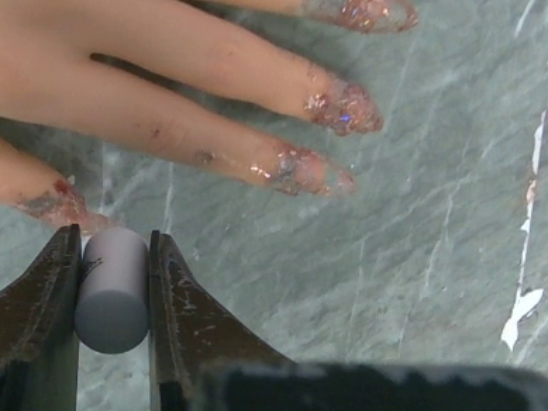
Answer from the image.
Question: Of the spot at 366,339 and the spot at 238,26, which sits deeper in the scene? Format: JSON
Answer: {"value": "spot at 366,339"}

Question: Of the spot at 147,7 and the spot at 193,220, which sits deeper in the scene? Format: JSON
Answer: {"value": "spot at 193,220"}

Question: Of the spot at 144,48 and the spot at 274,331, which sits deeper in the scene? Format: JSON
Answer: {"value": "spot at 274,331"}

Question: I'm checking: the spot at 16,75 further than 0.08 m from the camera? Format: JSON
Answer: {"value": true}

